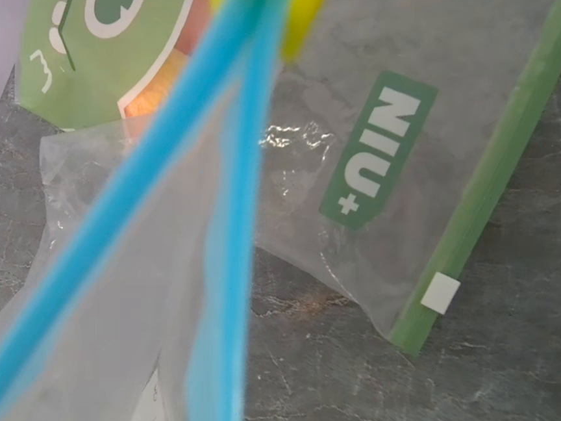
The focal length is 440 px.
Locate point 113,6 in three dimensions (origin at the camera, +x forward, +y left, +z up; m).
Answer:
(0.263, 0.102, 0.115)

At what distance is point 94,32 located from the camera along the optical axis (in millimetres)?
265

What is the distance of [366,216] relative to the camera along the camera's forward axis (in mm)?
214

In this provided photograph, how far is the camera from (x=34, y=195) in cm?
36.9

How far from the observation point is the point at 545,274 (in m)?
0.208

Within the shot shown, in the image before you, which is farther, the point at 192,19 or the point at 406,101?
the point at 192,19

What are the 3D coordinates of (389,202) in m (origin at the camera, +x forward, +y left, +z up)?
(0.212, -0.046, 0.002)

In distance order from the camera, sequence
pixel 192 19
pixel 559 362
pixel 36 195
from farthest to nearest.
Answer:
pixel 36 195
pixel 192 19
pixel 559 362

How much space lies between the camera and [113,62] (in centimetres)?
25.5

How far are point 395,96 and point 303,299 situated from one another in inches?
4.00

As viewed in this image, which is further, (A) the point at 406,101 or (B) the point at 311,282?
(B) the point at 311,282

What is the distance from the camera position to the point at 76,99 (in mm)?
276

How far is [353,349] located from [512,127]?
0.363ft

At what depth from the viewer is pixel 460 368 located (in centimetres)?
20.5

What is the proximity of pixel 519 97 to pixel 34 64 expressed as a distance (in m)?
0.286

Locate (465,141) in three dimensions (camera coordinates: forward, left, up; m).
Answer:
(0.209, -0.074, 0.025)

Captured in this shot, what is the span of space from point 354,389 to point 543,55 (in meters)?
0.152

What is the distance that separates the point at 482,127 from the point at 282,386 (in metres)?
0.143

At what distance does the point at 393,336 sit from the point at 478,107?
9.6cm

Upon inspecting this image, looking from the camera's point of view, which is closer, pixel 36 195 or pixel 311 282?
pixel 311 282

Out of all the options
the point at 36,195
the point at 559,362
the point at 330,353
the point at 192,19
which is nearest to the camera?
the point at 559,362

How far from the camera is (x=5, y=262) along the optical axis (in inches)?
14.01

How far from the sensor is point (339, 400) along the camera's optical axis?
217 millimetres
